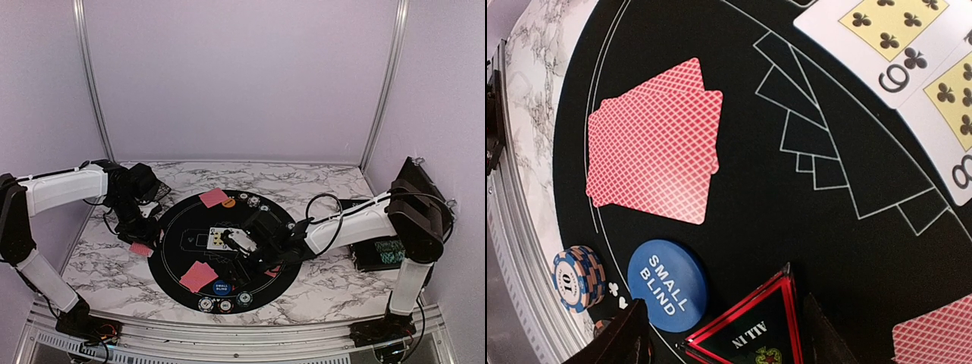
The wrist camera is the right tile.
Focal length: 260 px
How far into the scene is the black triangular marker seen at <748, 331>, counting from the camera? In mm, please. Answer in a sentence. From the viewpoint of this photo, the black triangular marker seen at <748, 331> is 98 millimetres away.
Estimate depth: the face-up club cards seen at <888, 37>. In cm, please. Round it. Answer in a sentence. The face-up club cards seen at <888, 37> lies at roughly 9 centimetres from the camera.
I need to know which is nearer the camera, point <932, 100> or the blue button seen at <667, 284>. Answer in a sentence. For point <932, 100> versus the blue button seen at <667, 284>, closer to the camera is point <932, 100>.
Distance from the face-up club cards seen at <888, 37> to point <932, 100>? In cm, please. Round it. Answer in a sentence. Point <932, 100> and the face-up club cards seen at <888, 37> sit about 3 centimetres from each other.
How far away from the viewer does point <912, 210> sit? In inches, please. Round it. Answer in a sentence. The distance from the camera to point <912, 210> is 3 inches.
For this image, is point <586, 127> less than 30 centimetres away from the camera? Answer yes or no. Yes.
